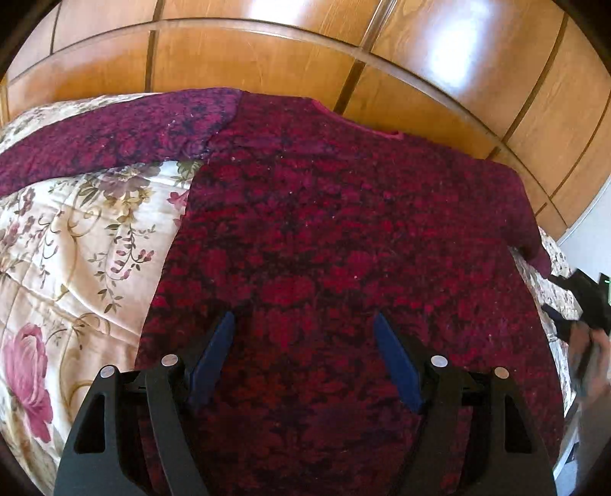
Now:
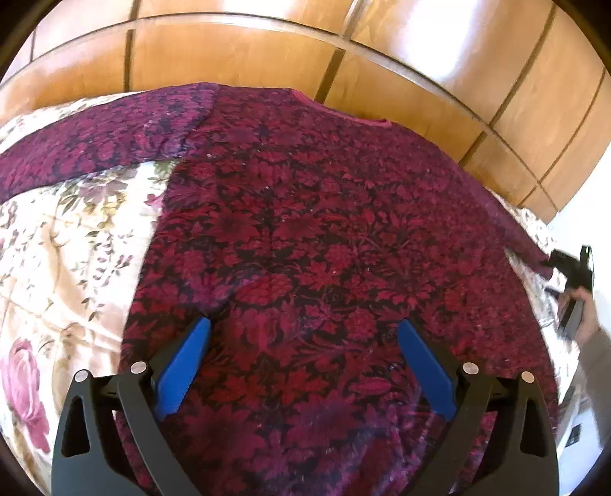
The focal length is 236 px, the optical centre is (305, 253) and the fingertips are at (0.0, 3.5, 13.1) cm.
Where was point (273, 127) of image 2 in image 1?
[295, 135]
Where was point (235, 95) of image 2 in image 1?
[258, 102]
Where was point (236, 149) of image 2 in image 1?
[260, 154]
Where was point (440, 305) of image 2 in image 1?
[453, 314]
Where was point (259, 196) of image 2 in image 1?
[283, 201]
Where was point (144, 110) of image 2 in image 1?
[166, 110]
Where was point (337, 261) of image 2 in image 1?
[358, 267]
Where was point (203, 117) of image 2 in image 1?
[226, 121]
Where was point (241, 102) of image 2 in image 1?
[263, 109]
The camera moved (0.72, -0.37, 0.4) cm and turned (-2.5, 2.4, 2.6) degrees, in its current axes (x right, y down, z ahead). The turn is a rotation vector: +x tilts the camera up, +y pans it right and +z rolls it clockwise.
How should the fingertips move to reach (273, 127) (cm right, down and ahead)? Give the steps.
In image 1: (295, 135)
Lens distortion: too large to triangulate
Estimated depth: about 20.7 cm
Right of the camera: about -3.2 cm
Down from the camera: about -12.4 cm
From the fingertips = (right, down, depth) - fingertips = (-3.2, -12.4, 20.7) - (0.0, 3.5, 13.1) = (-3.2, -15.9, 7.6) cm
Between the fingers? no
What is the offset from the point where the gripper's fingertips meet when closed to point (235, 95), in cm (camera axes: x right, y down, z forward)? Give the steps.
In image 1: (258, 102)
Lens distortion: too large to triangulate
Estimated depth: about 23.1 cm
Right of the camera: about -8.5 cm
Down from the camera: about -19.3 cm
From the fingertips = (right, down, depth) - fingertips = (-8.5, -19.3, 23.1) - (0.0, 3.5, 13.1) = (-8.5, -22.8, 10.0) cm
Between the fingers? no
